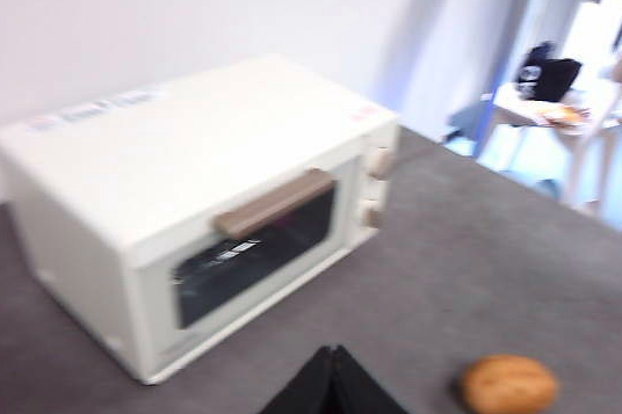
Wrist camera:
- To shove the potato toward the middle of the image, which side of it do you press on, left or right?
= right
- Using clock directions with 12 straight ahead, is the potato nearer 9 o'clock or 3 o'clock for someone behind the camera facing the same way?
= 3 o'clock
